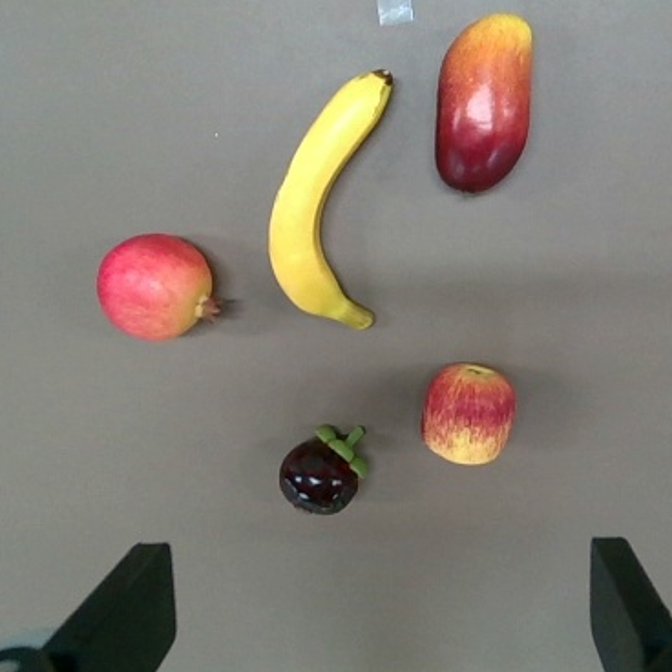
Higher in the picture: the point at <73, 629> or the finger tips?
The finger tips
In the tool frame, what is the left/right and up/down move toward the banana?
2 inches left and 6 inches up
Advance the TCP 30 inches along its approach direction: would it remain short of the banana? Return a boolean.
False
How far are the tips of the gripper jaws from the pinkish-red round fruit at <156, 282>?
About 15 inches
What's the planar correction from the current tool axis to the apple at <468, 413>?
1 inch right and 2 inches down
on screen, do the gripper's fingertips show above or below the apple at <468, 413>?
Below
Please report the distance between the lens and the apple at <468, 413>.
About 20 inches
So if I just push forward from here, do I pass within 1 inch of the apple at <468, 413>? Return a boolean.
False
